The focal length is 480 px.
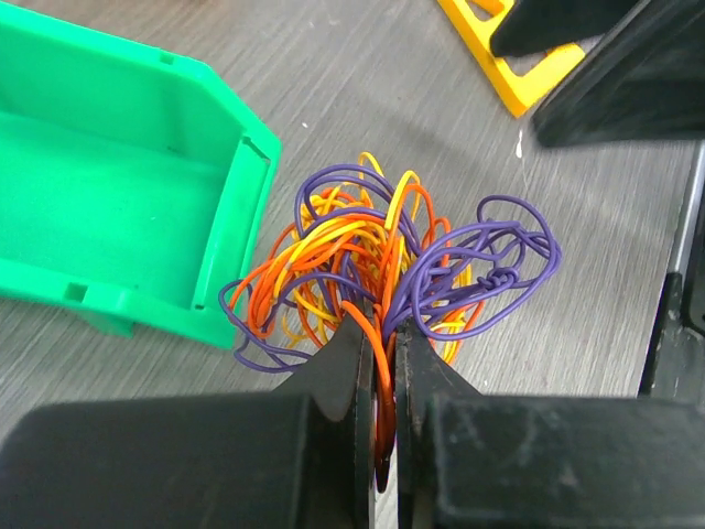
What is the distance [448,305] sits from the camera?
0.14 m

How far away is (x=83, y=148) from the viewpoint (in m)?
0.28

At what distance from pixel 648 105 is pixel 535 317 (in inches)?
7.39

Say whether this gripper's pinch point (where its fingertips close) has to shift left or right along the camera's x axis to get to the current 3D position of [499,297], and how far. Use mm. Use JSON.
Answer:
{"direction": "right", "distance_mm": 88}

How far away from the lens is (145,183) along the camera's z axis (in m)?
0.28

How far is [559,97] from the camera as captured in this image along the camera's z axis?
0.15 m

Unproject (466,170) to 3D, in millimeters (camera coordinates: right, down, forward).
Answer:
(83, -68, 340)

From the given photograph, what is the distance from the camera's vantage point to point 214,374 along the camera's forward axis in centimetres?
26.0

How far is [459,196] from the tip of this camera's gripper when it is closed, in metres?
0.20

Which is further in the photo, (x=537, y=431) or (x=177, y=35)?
(x=177, y=35)

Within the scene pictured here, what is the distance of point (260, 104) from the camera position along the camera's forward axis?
32.0cm

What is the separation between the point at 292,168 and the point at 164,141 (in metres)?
0.07

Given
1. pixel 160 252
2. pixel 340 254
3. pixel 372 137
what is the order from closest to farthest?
pixel 340 254
pixel 160 252
pixel 372 137

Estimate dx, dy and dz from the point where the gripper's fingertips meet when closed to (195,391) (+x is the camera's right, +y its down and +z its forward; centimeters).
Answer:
(-9.2, 4.8, 10.7)

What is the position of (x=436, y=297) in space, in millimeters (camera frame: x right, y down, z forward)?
(24, 9, 133)

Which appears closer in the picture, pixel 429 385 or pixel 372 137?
pixel 429 385

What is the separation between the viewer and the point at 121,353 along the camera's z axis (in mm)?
254

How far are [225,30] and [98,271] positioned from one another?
0.18 meters

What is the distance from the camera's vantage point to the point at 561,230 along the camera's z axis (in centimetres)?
34.1

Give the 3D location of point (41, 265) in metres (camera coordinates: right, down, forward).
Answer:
(-0.159, 0.000, 0.260)

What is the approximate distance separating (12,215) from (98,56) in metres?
0.10

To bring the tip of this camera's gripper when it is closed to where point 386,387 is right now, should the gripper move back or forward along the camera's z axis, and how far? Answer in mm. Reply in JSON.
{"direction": "back", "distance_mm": 45}

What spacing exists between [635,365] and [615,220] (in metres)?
0.11

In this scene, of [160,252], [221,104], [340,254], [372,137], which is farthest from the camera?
[372,137]

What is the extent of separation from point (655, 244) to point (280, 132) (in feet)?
0.98

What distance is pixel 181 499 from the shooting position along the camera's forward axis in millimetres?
31

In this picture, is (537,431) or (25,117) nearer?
(537,431)
